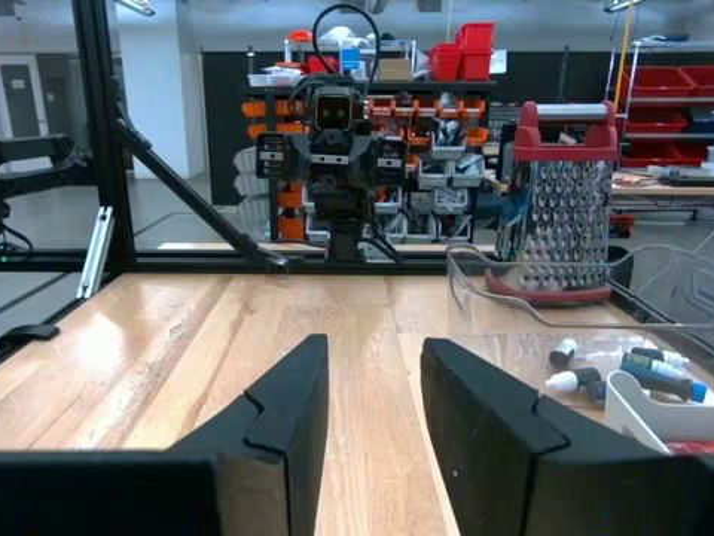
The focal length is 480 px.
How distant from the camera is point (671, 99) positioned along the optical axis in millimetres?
3996

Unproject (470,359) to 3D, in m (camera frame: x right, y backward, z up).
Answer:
(0.021, -0.092, -0.017)

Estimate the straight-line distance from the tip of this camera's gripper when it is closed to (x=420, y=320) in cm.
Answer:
50.6

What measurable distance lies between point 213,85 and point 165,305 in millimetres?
3978

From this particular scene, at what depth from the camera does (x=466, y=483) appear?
81 mm

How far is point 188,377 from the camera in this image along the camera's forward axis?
1.526ft

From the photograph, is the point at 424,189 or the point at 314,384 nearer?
the point at 314,384

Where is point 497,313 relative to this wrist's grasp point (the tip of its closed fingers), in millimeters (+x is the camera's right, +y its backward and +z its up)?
(114, -306, -19)

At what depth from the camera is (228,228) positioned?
75.2 centimetres

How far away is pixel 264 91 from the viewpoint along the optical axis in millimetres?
2566

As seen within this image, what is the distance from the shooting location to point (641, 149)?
3.994 metres

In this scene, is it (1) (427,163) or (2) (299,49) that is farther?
(2) (299,49)

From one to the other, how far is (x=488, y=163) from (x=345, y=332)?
2.077 meters

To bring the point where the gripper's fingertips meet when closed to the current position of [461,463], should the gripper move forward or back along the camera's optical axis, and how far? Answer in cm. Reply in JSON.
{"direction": "back", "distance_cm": 2.7}

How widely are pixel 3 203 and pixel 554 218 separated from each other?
84.3cm

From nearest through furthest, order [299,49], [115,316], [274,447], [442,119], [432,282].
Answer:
[274,447] < [115,316] < [432,282] < [442,119] < [299,49]

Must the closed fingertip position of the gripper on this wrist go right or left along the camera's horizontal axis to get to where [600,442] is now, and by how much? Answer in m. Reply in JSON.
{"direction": "right", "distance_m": 0.027}

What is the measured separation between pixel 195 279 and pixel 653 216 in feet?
14.652

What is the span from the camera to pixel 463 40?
7.148ft

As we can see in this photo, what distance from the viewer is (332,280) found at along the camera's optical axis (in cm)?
74.5

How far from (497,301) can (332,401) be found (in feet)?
0.556

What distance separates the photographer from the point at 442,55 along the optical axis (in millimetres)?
2195

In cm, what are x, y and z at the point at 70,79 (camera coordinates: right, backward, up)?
(-276.3, -445.9, 181.6)

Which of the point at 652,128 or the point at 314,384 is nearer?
the point at 314,384

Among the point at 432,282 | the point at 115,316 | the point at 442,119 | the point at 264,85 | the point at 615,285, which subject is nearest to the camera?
the point at 115,316

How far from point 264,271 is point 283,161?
23.3 centimetres

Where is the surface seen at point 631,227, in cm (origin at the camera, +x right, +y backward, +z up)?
(212.1, -387.0, 31.7)
